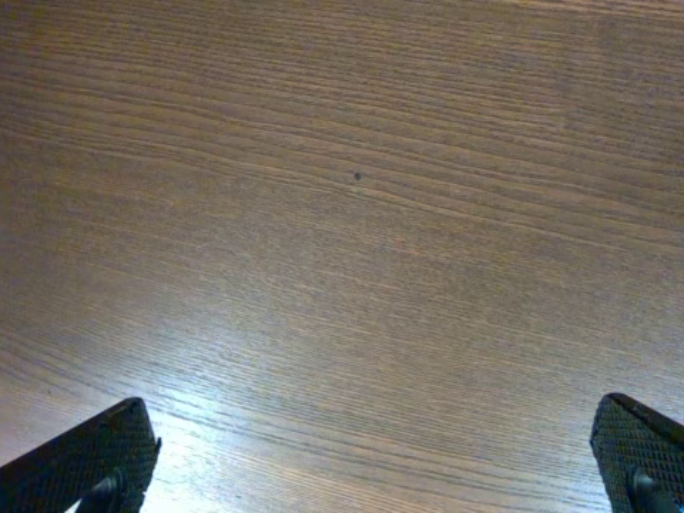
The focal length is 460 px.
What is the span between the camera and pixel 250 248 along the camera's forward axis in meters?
0.277

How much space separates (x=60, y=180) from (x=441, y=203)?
24.0 cm

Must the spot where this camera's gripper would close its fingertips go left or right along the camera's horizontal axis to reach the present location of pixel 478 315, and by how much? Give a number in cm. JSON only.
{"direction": "right", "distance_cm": 6.7}

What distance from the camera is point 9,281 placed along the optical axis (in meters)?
0.334

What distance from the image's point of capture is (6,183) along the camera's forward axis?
0.318 meters

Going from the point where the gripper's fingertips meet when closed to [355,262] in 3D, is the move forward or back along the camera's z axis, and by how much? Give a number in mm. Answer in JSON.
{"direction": "forward", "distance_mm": 165}

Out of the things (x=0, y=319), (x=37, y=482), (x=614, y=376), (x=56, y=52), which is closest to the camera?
(x=37, y=482)

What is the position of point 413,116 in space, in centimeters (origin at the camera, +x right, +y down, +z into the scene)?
(3.7, -7.2, 23.6)

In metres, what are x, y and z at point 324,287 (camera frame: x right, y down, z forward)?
(-0.010, 0.018, 0.268)

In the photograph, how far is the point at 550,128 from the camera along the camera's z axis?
0.715ft

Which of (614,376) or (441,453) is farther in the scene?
(441,453)

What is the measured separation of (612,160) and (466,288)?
9.5 centimetres

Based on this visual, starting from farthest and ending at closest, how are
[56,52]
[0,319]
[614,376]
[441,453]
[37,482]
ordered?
1. [0,319]
2. [56,52]
3. [441,453]
4. [614,376]
5. [37,482]

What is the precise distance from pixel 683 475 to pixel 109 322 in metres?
0.324

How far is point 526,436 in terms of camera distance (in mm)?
250

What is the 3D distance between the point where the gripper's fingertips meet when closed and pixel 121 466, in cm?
4.7

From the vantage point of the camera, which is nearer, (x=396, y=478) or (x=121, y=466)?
(x=121, y=466)

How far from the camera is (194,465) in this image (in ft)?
1.049

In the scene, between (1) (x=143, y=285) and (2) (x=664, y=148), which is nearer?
(2) (x=664, y=148)

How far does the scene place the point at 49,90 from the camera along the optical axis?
29.6 centimetres

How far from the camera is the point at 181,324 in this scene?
30.1 centimetres

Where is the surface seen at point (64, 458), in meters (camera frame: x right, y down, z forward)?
(-0.042, 0.031, 0.073)

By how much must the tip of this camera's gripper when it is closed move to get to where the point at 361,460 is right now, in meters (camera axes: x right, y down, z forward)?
(0.005, 0.092, 0.188)

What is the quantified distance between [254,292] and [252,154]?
0.081 metres

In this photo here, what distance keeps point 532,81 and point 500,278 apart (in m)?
0.099

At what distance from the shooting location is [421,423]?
267mm

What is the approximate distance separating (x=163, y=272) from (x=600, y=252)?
0.252 meters
